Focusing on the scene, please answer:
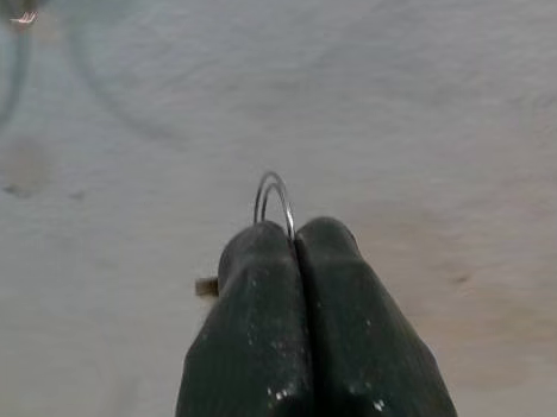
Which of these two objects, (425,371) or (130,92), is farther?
(130,92)

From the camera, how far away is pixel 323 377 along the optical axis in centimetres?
6.1

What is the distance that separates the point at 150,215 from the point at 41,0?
3.24 inches

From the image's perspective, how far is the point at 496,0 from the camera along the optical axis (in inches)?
5.65

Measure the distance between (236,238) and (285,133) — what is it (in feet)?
0.268

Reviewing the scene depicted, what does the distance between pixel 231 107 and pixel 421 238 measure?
8.4 cm

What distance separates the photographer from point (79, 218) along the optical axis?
7.45 inches

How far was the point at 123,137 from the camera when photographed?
0.171 metres

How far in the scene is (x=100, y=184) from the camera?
18.1 cm

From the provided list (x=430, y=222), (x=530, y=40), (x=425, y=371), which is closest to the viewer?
(x=425, y=371)

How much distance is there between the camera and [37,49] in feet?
0.515

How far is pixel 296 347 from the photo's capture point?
2.44 inches

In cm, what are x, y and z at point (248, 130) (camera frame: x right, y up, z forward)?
(-1.1, 2.7, 16.7)

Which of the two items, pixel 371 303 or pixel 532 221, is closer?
pixel 371 303

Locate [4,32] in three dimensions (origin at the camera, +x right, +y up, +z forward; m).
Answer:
(-0.092, 0.059, 0.155)

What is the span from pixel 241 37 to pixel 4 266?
14.4cm

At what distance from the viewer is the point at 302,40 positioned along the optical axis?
0.153 meters
